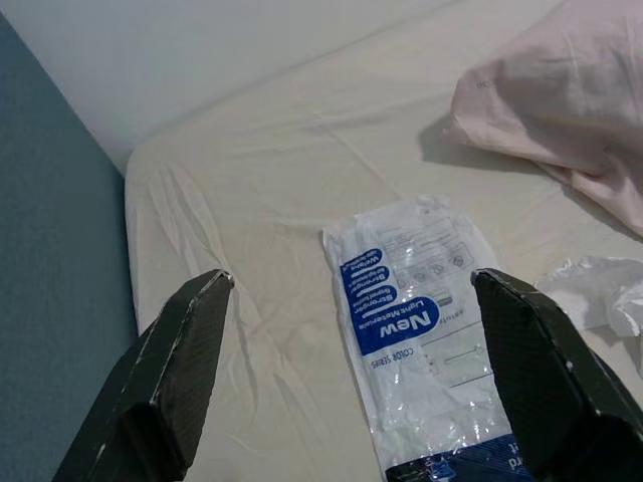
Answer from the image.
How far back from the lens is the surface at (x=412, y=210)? 52.0 cm
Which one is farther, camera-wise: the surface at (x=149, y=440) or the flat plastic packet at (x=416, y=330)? the flat plastic packet at (x=416, y=330)
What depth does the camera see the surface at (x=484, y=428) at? 35.8 cm
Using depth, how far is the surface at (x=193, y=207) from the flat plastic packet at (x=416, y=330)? 40.3 cm
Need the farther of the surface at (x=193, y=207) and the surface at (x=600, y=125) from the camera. the surface at (x=193, y=207)
